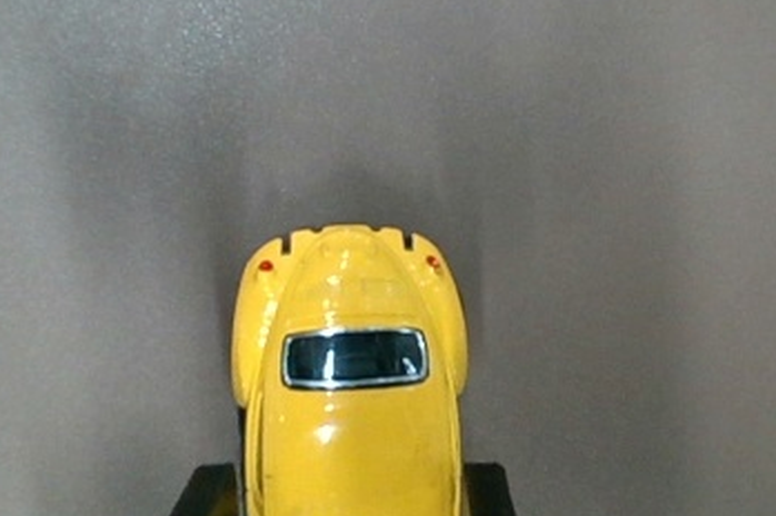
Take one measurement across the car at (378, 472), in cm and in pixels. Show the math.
Physical size ≈ 4.1 cm
Opposite edges: (241, 476), (461, 470)
Size in pixels = √((461 - 241)² + (476 - 470)²) = 220 px
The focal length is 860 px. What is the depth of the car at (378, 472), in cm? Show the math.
Depth = focal length · physical size / size in pixels = 860 · 4.1 / 220 = 16.0 cm
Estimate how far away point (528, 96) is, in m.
0.189
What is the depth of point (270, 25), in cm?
18.2
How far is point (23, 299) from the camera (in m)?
0.181
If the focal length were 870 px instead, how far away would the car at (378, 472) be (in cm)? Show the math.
Depth = focal length · physical size / size in pixels = 870 · 4.1 / 220 = 16.2 cm
